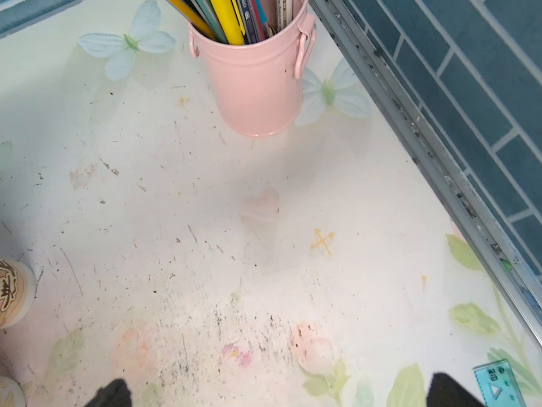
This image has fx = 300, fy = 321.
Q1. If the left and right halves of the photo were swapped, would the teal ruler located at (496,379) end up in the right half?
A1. no

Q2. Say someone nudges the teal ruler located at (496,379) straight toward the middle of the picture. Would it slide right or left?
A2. left

